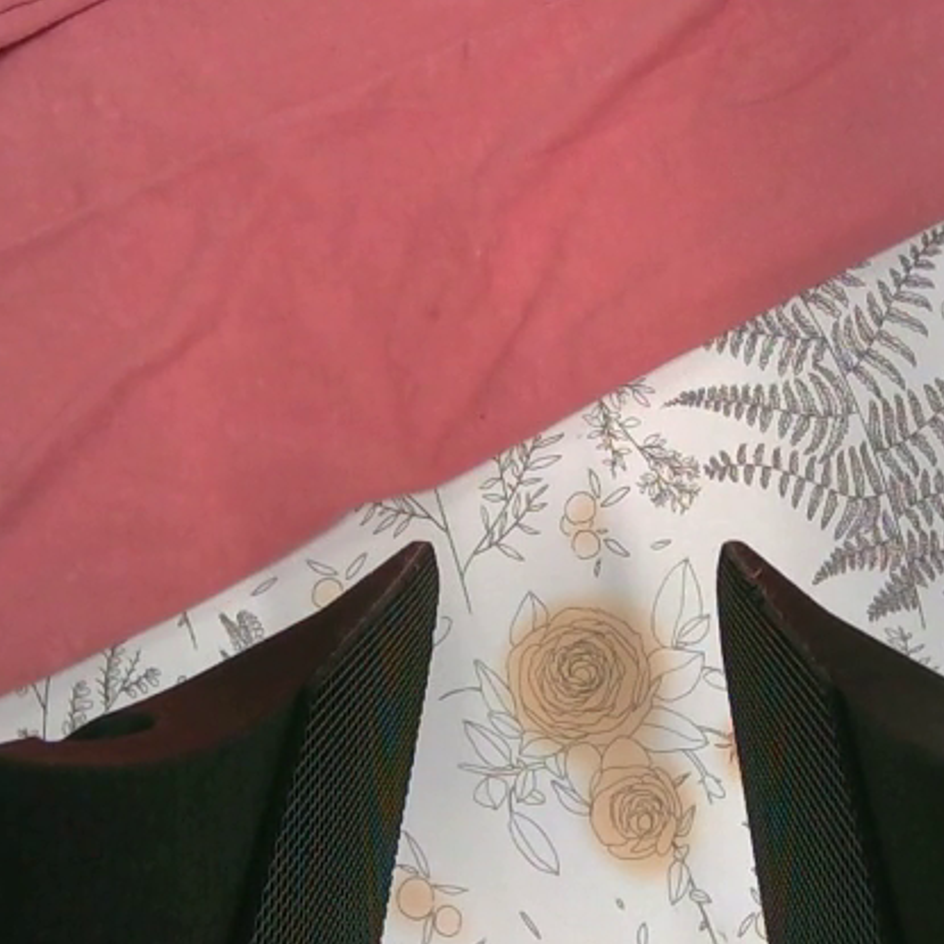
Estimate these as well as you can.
Left or right of the claw is the pink cloth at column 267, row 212?
left

Question for the scene: gripper goes 20 centimeters ahead in its facing direction — is the pink cloth still beyond it?
No

